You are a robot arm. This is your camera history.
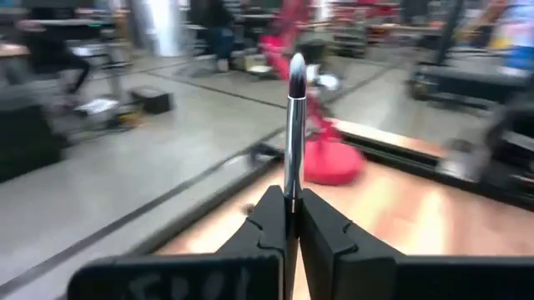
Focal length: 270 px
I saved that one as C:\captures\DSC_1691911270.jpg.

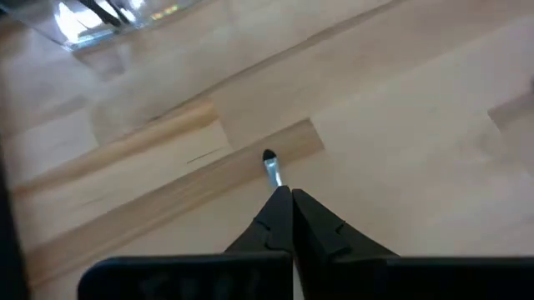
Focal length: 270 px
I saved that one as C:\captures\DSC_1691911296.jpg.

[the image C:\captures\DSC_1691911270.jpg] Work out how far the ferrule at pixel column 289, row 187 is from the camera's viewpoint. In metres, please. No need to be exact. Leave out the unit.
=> 0.1
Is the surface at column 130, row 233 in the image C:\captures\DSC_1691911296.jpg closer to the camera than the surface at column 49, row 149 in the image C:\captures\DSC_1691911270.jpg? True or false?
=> true
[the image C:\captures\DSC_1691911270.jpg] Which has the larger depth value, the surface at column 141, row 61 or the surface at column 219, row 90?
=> surface at column 141, row 61
